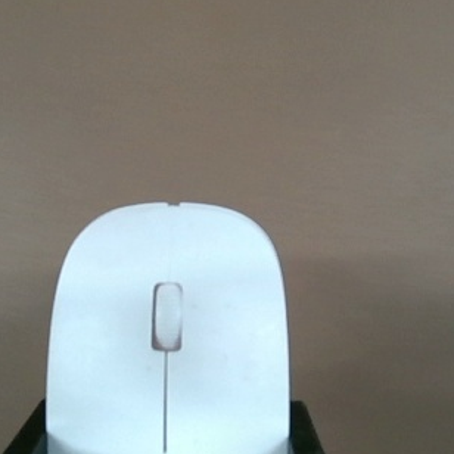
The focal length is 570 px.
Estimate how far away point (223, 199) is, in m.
0.269
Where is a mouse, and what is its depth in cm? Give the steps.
Pixel: (168, 358)
Endpoints: (46, 391), (288, 391)
Size in pixels = 288 − 46 = 242 px
Physical size ≈ 5.4 cm
Depth = focal length × physical size ÷ size in pixels = 570 × 5.4 ÷ 242 = 12.7 cm
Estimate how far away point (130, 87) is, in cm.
27.5
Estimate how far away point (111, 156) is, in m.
0.273
